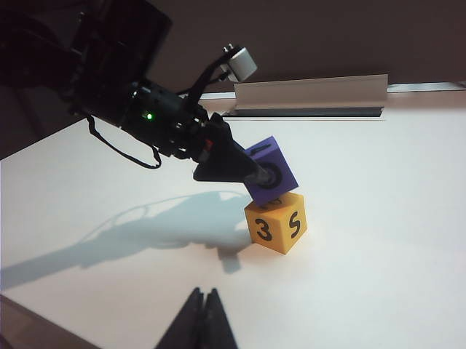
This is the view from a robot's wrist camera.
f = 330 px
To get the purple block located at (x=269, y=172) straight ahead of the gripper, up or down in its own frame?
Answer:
down
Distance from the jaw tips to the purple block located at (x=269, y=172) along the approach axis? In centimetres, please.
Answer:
23.5
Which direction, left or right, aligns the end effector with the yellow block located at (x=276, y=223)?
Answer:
right
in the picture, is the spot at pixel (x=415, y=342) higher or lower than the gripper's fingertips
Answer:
lower
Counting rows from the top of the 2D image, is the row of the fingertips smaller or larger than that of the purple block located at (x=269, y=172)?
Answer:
larger
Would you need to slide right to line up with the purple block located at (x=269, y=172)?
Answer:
yes
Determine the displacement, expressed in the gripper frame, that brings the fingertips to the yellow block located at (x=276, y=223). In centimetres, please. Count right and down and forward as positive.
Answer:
(4.7, 15.1, 21.5)
